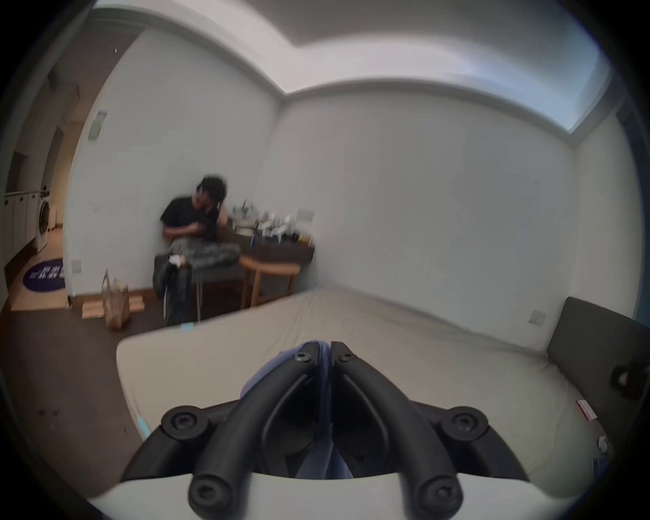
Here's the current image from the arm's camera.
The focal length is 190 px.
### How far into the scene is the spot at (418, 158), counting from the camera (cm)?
124.9 cm, roughly.

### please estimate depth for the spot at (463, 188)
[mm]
I'd estimate 1110 mm.

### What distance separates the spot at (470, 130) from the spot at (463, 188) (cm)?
They're about 55.0 cm apart.

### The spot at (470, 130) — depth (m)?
The depth is 1.011 m.

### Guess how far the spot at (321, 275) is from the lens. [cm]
I'd estimate 167.4 cm.

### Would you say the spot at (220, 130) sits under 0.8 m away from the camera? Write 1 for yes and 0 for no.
0

